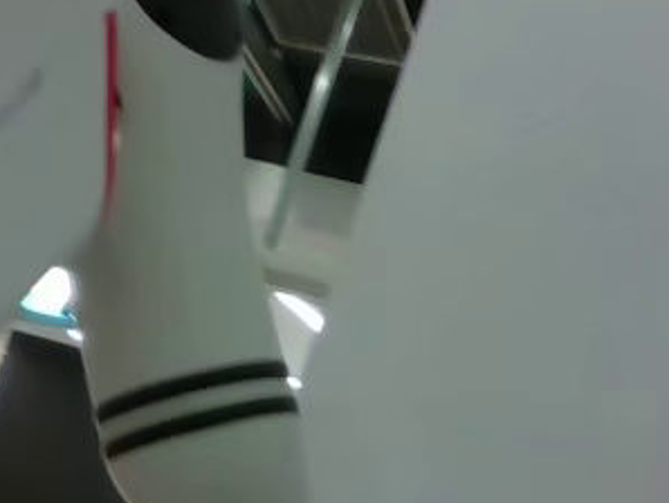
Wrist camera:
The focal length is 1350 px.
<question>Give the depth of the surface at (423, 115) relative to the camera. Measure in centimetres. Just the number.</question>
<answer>82.0</answer>
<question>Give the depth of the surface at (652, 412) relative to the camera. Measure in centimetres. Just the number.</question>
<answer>73.5</answer>
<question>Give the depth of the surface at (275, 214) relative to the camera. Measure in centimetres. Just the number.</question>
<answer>312.9</answer>
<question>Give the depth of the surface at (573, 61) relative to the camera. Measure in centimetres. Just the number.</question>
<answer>81.5</answer>
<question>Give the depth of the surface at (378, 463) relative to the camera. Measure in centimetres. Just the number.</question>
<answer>75.1</answer>
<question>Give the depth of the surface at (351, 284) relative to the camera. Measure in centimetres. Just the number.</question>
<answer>78.9</answer>
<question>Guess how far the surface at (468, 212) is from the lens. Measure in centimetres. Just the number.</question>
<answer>79.3</answer>
